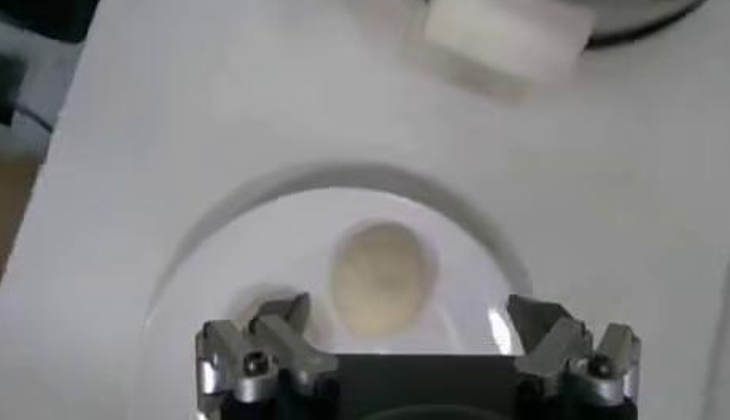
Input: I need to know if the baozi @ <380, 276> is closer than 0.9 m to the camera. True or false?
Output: true
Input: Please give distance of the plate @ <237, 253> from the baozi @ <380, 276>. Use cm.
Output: 10.8 cm
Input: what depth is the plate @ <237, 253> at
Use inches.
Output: 15.4 in
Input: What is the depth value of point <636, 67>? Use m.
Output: 0.428 m
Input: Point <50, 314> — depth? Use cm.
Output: 39.4 cm
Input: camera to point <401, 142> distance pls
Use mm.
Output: 412 mm
